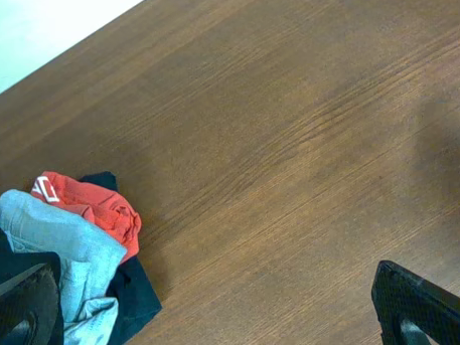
Sideways distance, fingertips to the red garment at (83,198)? I need it in centimeters. Leave out the unit. Use signs: + is right.

-18.0

Sideways distance, fingertips to the dark fabric at (130,289)? I need it in centimeters. Leave out the unit. Use signs: + is right.

-10.5

Sideways distance, fingertips to the grey-blue garment at (42,228)? I need it in centimeters. Leave out the unit. Positive means right.

-19.1

How much more must the gripper move forward for its fingers to be level with the dark fabric at (130,289)? I need it in centimeters. Leave out the unit.

21.5

How far vertically does the dark fabric at (130,289) sit from the gripper's forward line, in the gripper's own frame? I need it in centimeters. Leave out the unit. Use signs: + is up.

-23.6

Give the depth of the red garment at (83,198) relative to the camera. I need it in centimeters. Leave out the unit.

43.8

Tell me the along-axis distance from the gripper's tips to the grey-blue garment at (42,228). I need it in centimeters. Leave out the unit.

21.8

